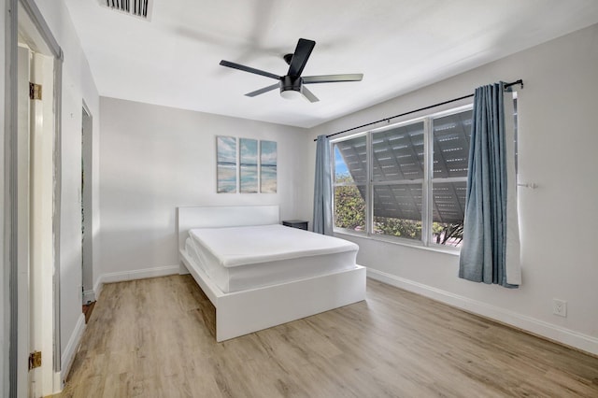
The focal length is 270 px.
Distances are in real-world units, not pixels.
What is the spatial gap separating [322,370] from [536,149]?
2549 mm

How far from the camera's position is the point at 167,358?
1.99 metres

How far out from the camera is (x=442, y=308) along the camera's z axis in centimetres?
287

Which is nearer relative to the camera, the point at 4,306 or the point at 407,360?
the point at 4,306

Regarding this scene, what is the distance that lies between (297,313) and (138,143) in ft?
10.4

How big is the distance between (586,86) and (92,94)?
4655 mm

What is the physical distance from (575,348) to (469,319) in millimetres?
717

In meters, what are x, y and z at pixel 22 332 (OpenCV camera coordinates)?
(-1.20, 0.58, 1.18)

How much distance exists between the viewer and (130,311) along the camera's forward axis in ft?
9.04

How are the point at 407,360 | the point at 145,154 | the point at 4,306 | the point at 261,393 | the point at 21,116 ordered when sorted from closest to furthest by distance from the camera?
1. the point at 4,306
2. the point at 21,116
3. the point at 261,393
4. the point at 407,360
5. the point at 145,154

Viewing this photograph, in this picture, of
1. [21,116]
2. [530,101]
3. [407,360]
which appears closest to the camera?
[21,116]

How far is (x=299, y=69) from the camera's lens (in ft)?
7.40

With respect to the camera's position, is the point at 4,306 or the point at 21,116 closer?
the point at 4,306

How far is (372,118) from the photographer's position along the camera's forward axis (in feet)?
13.0

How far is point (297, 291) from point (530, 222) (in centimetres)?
216

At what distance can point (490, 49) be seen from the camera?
95.1 inches

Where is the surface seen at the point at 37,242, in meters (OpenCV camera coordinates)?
(-1.49, 0.25, 1.55)

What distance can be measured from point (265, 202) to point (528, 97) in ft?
12.2

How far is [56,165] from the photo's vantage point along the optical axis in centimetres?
165

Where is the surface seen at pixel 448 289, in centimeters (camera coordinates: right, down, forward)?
(165, 99, 298)

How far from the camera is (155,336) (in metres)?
2.28

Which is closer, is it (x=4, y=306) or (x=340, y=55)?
(x=4, y=306)

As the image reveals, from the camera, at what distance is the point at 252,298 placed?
2312mm
